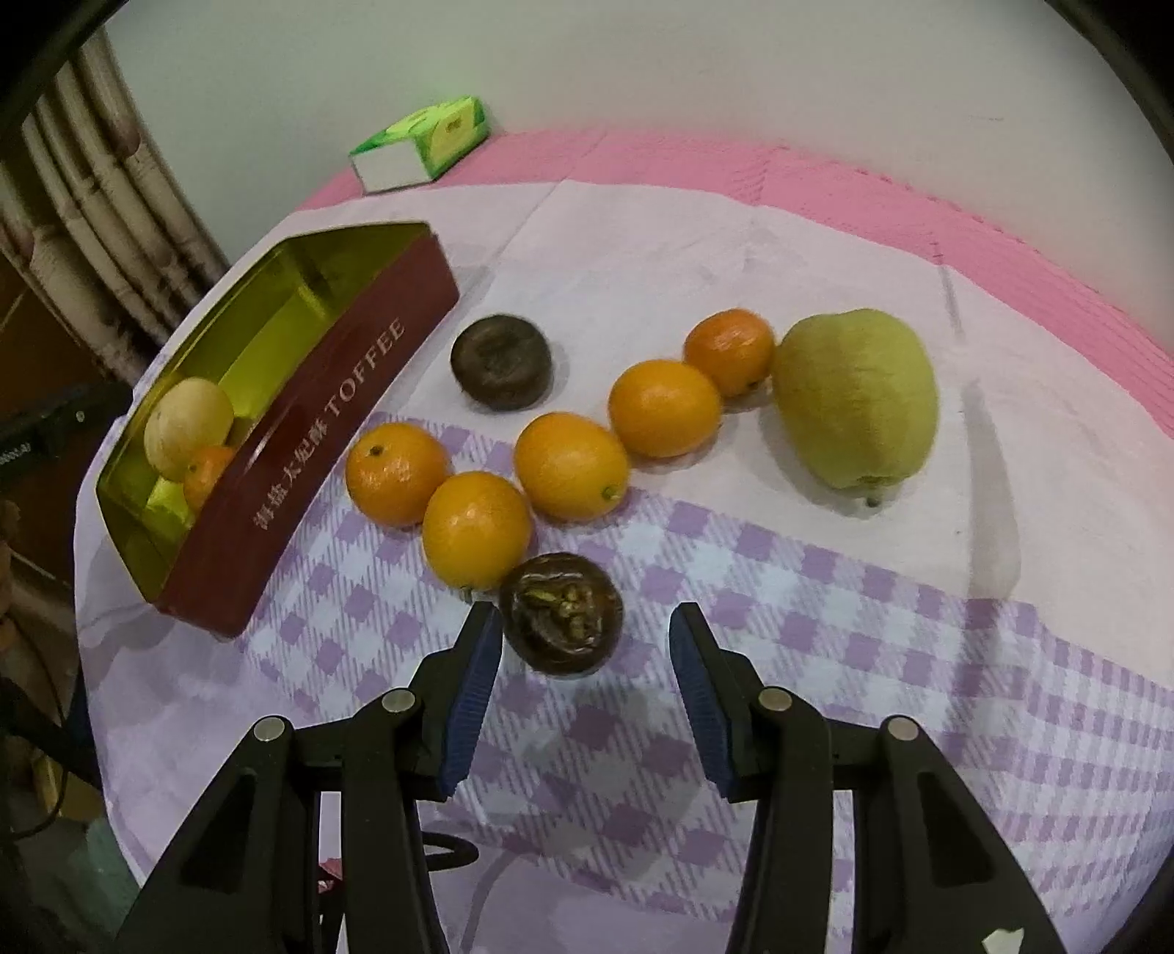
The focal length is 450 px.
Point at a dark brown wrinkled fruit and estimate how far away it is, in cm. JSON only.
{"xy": [499, 356], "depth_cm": 17.8}
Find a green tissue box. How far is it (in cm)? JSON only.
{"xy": [422, 147], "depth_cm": 31.2}
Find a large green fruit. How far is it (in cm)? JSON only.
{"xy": [853, 376], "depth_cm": 11.7}
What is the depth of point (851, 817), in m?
0.103
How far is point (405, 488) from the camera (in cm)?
15.2
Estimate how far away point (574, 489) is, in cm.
14.4
